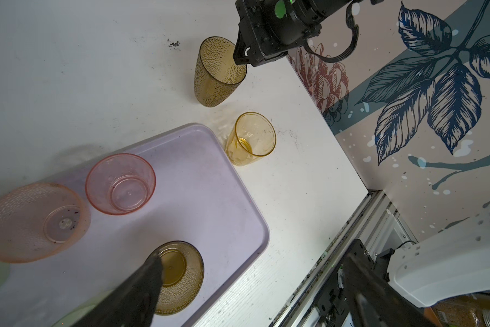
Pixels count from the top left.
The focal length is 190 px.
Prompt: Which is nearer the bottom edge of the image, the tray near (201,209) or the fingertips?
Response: The fingertips are nearer the bottom of the image than the tray near (201,209).

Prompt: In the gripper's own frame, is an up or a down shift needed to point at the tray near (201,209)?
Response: It's down.

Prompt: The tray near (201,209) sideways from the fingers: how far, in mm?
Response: 89mm left, more or less.

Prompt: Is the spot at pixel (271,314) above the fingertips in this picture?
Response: No.

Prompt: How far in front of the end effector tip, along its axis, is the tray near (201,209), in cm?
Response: 20.2cm forward.

